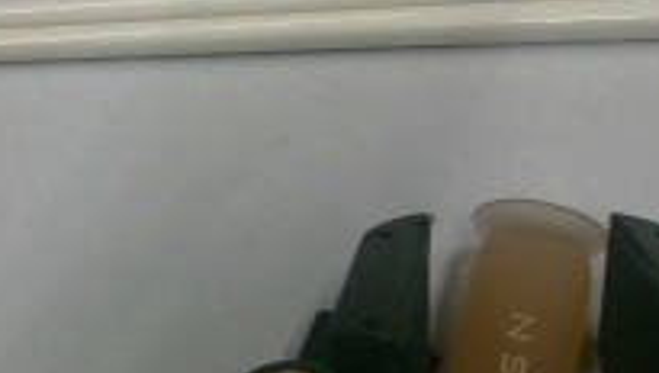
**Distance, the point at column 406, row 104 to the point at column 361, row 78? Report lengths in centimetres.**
1.0 cm

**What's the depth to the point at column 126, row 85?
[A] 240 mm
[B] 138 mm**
[B] 138 mm

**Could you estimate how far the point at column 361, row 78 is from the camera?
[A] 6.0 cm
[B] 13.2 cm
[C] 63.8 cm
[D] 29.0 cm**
[B] 13.2 cm

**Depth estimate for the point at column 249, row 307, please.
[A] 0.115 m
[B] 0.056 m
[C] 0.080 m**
[A] 0.115 m

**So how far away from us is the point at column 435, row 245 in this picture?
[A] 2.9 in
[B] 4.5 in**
[B] 4.5 in

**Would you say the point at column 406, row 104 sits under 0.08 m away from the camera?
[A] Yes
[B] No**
[B] No

